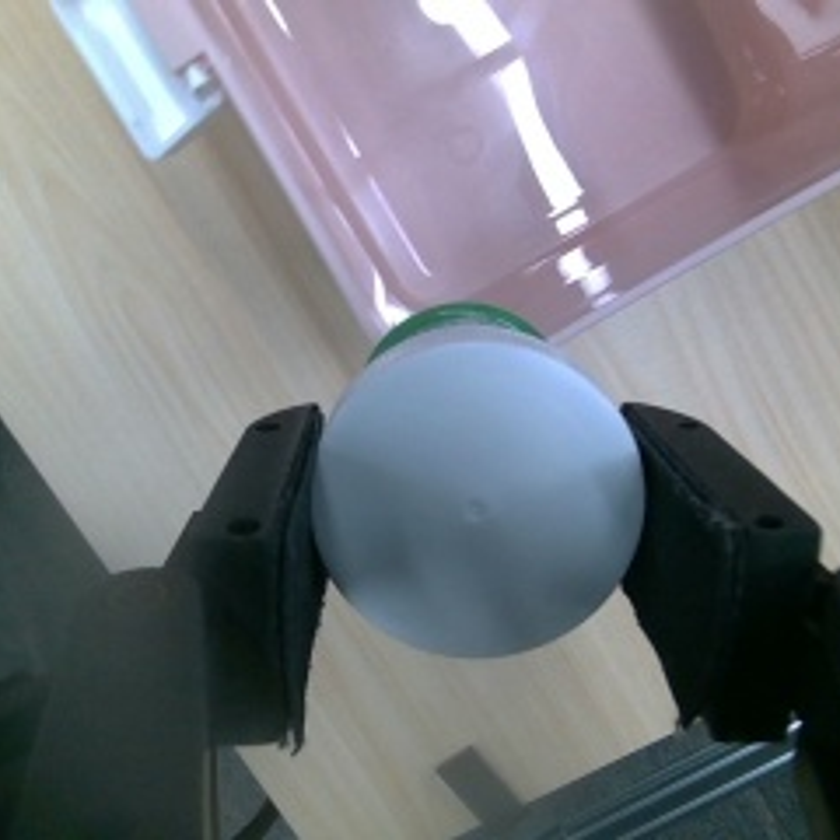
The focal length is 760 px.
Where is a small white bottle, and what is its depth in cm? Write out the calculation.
Pixel: (477, 463)
Edge pixels: (352, 386), (597, 605)
Size in the image = sqrt((597 - 352)^2 + (605 - 386)^2) = 329 px
Physical size ≈ 3.9 cm
Distance = focal length * physical size / size in the image = 760 * 3.9 / 329 = 9.0 cm
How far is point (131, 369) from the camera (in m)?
0.304
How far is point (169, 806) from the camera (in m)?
0.047
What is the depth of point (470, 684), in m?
0.335
